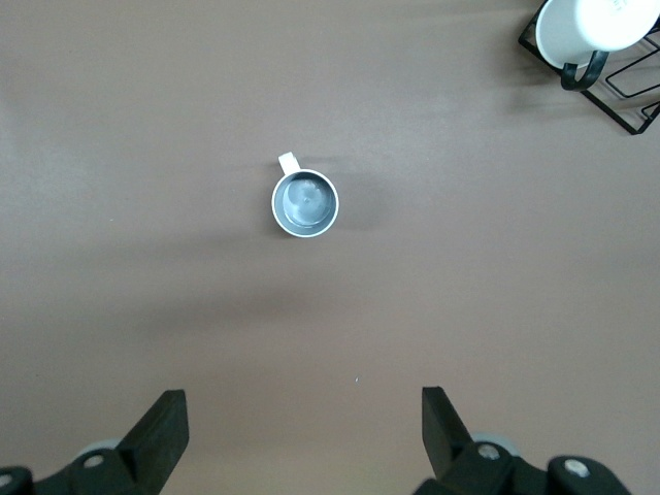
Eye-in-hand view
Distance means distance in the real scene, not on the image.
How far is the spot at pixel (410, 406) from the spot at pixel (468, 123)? around 44.3 centimeters
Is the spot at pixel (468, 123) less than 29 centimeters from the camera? nope
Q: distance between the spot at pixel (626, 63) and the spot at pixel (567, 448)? around 59.9 centimeters
